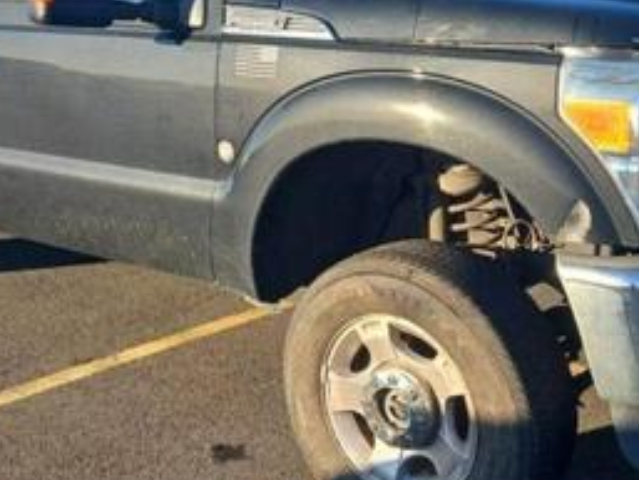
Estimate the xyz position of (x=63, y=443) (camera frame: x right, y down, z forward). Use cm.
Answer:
(-88, 70, 387)

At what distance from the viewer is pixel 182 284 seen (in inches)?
226

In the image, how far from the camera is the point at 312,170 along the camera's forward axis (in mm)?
3367

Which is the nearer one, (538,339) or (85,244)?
(538,339)

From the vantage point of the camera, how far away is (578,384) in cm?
333

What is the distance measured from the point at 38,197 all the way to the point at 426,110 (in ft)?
5.92

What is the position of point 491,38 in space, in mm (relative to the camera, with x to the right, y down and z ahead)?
(447, -525, 2838)

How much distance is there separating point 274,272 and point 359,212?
14.4 inches

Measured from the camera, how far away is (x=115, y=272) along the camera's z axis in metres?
5.95

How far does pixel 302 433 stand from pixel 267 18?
125 centimetres

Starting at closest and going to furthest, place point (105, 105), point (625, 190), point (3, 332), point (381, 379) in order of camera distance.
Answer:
point (625, 190) < point (381, 379) < point (105, 105) < point (3, 332)

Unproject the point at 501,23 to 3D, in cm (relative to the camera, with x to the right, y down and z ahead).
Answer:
(47, -56, 283)

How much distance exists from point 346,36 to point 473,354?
3.14 feet

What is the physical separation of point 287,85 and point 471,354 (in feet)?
3.15

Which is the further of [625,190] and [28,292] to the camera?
[28,292]

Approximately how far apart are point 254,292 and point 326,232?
31 cm

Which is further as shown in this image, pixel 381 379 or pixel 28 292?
pixel 28 292

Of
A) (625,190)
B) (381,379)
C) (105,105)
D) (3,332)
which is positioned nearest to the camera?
(625,190)

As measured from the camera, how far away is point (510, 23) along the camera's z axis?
9.22 ft

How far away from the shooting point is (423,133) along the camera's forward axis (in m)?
2.93

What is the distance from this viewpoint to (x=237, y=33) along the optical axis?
3.38 meters

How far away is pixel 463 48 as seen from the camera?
289 centimetres

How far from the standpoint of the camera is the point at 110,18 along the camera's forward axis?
3.40 m
